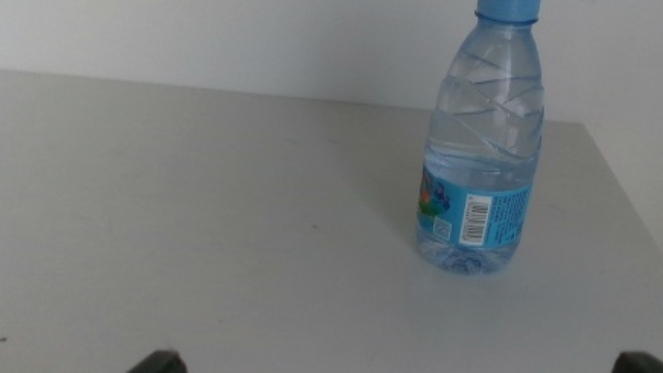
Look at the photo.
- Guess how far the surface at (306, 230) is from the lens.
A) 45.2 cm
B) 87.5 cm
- A)
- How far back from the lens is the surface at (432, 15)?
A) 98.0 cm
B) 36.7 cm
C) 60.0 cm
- C)
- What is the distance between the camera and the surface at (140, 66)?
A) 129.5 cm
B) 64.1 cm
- B)
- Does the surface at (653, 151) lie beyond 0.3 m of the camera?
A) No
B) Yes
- B)
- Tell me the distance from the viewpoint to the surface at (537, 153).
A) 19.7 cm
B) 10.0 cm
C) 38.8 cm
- C)
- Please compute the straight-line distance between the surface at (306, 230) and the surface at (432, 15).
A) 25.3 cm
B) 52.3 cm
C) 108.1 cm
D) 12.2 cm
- A)
